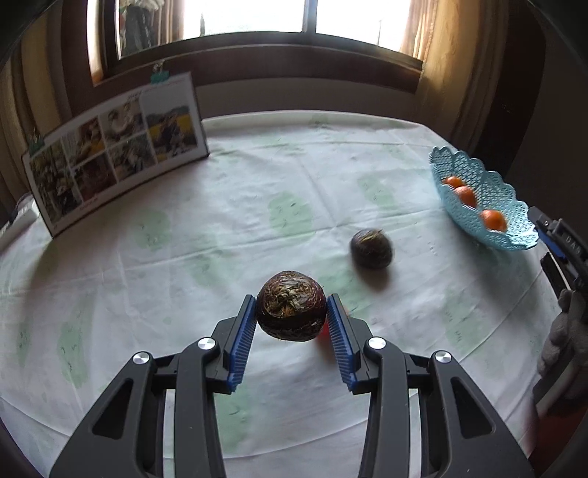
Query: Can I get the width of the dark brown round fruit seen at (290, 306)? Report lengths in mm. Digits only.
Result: 36
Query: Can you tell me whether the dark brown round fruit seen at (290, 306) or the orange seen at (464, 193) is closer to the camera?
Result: dark brown round fruit
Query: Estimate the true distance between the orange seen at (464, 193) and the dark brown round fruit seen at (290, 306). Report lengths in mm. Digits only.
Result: 255
